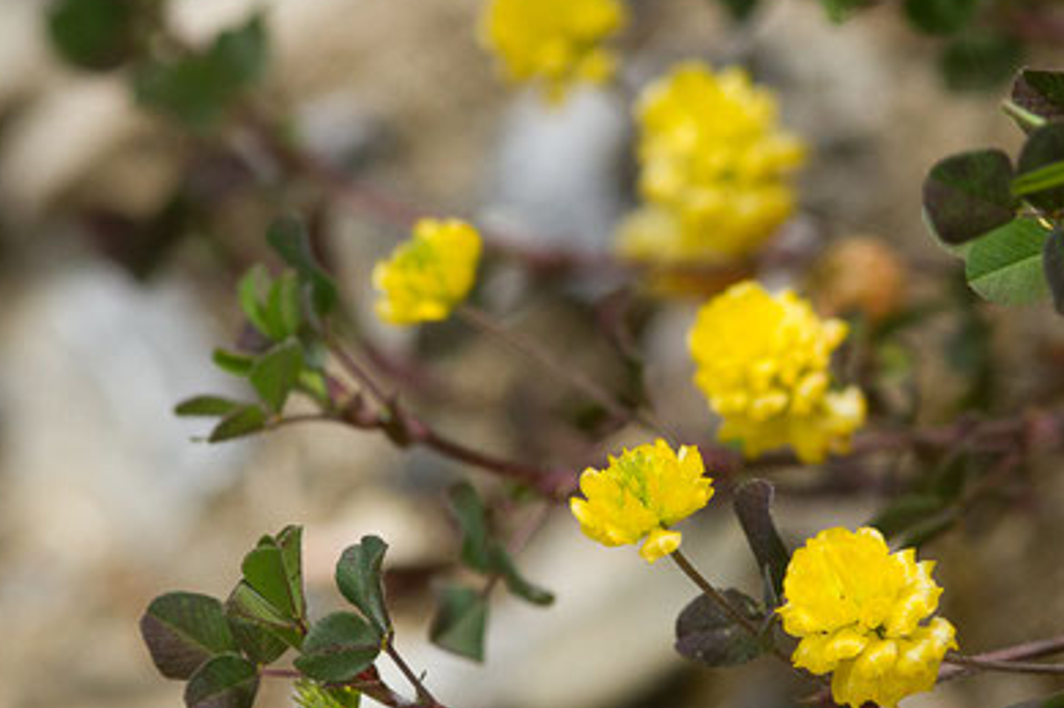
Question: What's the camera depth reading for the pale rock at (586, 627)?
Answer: Somewhere near 268mm.

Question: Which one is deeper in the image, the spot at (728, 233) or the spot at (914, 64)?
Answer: The spot at (914, 64) is deeper.

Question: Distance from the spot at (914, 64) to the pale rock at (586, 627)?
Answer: ~80mm

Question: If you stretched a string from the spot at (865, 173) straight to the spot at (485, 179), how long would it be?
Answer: It comes to 61mm.

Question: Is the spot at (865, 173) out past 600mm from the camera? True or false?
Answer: false

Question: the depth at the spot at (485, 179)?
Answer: About 314mm.

